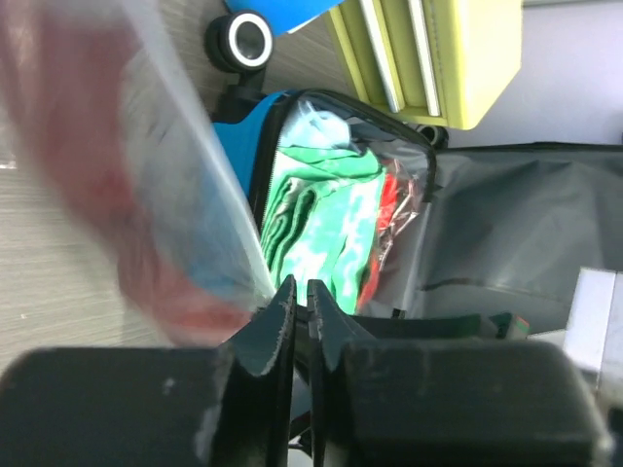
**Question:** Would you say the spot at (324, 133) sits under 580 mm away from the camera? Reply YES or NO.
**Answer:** YES

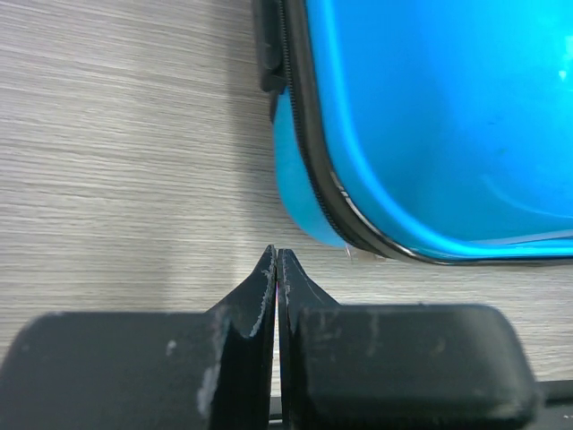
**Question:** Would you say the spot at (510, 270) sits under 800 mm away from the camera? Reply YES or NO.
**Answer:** YES

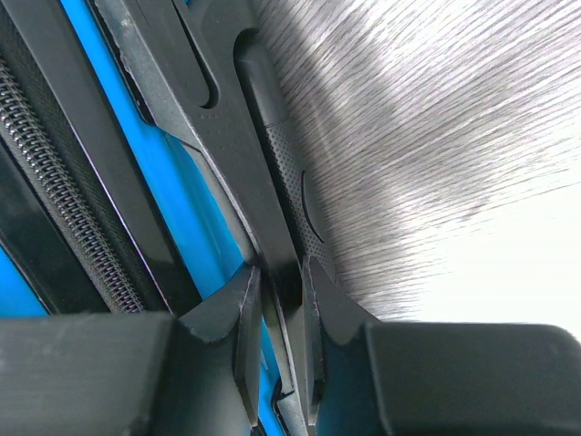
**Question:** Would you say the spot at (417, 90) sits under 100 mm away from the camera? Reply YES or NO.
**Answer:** NO

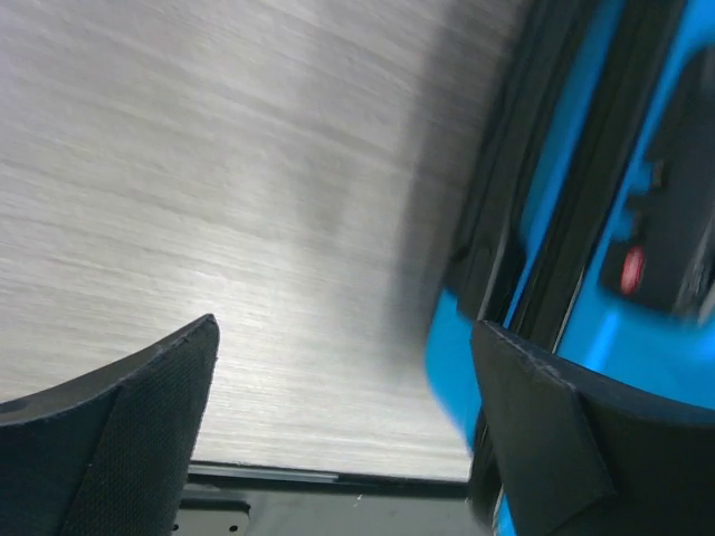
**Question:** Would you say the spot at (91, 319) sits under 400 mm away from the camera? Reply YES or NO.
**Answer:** YES

